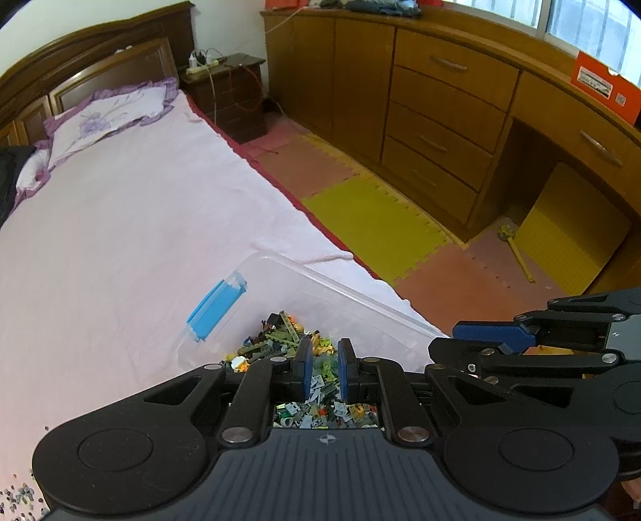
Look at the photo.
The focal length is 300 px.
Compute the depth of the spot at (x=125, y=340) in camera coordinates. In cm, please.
43.3 cm
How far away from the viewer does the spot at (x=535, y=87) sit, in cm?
58.2 cm
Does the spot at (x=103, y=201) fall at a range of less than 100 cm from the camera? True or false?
true
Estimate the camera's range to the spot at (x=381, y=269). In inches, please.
45.2 in
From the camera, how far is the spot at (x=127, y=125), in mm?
1036 mm
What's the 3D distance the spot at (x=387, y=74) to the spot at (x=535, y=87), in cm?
63.6 cm
